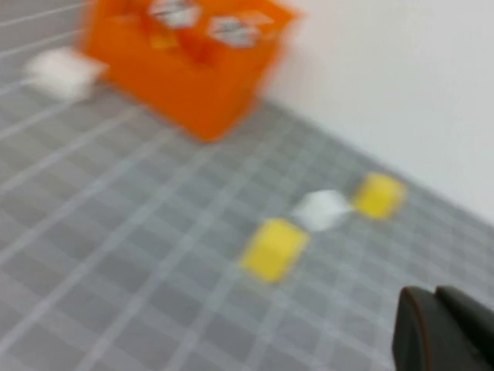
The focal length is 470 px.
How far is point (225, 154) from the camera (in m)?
0.531
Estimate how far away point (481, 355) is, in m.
0.084
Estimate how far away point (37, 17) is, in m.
0.591
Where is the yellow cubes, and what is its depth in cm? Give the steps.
Position in the image: (275, 248)
Endpoints: (257, 276), (290, 223)
Span in the image = √((290 - 257)² + (276 - 223)²) = 62 px
True span ≈ 5.5 cm
Distance = focal length · true span / span in the image = 470 · 5.5 / 62 = 41.7 cm
